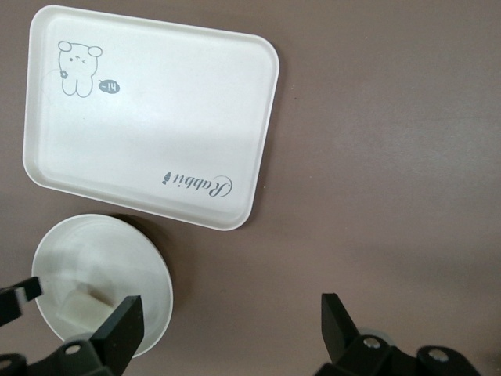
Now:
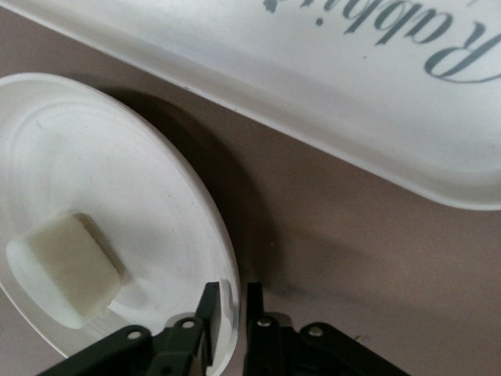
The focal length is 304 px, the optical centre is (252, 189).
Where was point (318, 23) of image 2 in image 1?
[179, 186]
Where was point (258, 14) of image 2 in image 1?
[161, 185]
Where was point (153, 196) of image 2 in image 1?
[130, 254]
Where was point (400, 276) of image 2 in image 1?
[226, 260]
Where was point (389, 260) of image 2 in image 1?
[220, 255]
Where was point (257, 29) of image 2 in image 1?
[161, 189]
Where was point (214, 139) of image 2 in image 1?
[153, 226]
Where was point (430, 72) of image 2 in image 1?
[210, 195]
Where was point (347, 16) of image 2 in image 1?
[186, 183]
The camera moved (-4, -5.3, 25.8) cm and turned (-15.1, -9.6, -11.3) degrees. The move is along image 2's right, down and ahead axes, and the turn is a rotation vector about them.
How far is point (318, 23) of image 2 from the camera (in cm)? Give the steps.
Same point in image 1: (179, 186)
Lens distortion: small
With the camera's turn undone = (179, 186) rotated by (15.1, 9.6, 11.3) degrees = (239, 95)
Shift in x = 239 - 318 = -79 px
Pixels from centre = 239 - 252 = -13 px
Depth = (focal length * move right - pixels from centre * move ahead) / shift = (304 * (-4) - (-13) * 25.8) / (-79) = (-1216 - (-335.4)) / (-79) = -880.6 / (-79) = 11.1 cm
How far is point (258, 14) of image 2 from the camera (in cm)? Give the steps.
Same point in image 1: (161, 185)
Lens distortion: small
With the camera's turn undone = (161, 185) rotated by (15.1, 9.6, 11.3) degrees = (222, 91)
Shift in y = 91 - 14 = 77 px
Pixels from centre = 91 - 189 = -98 px
Depth = (focal length * move down - pixels from centre * move ahead) / shift = (304 * (-5.3) - (-98) * 25.8) / 77 = (-1611.2 - (-2528.4)) / 77 = 917.2 / 77 = 11.9 cm
